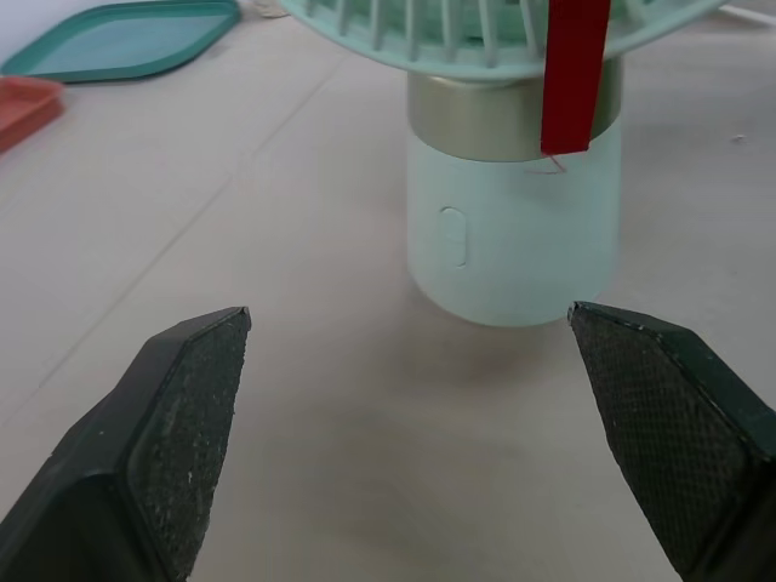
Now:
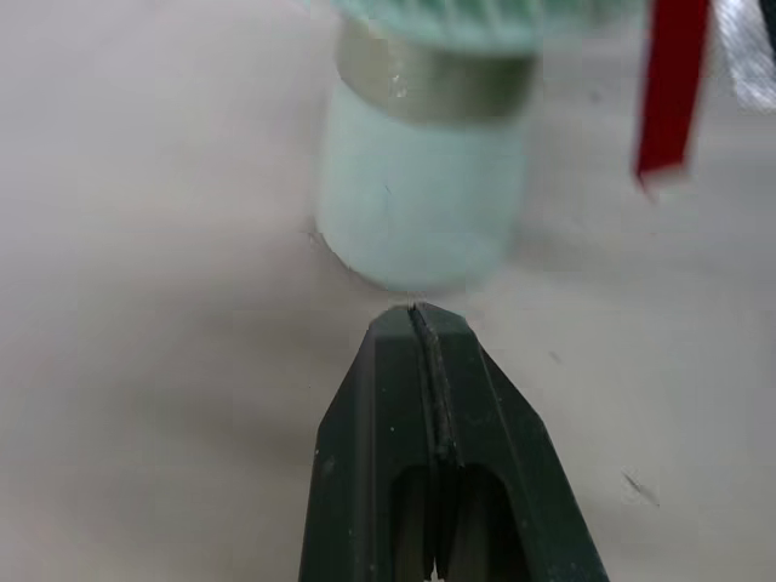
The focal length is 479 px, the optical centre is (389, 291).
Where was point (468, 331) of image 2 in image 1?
on the gripper
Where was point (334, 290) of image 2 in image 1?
[498, 354]
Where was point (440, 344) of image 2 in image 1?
on the gripper
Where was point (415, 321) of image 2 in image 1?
on the gripper
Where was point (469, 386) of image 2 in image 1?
on the gripper
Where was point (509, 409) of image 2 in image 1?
on the gripper
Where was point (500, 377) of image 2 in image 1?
on the gripper
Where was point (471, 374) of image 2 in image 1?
on the gripper
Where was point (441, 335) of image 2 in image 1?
on the gripper
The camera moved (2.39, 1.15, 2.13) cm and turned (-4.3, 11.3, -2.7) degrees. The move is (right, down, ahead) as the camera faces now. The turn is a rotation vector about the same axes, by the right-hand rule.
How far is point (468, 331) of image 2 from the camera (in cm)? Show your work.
Match in image 1: it moves with the camera, so can't triangulate
Estimated depth ≈ 7.6 cm
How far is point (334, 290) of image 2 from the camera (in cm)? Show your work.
Match in image 1: (498, 354)
Lens distortion: small
With the camera's turn undone = (498, 354) rotated by (4.3, -11.3, 2.7) degrees = (399, 319)
Disparity in x = 399 - 334 = 65 px
Pixels from centre = 399 - 389 = 10 px
Depth = (focal length * move right - pixels from centre * move ahead) / disparity = (479 * 2.39 - 10 * 2.13) / 65 = (1144.81 - 21.3) / 65 = 1123.51 / 65 = 17.3 cm
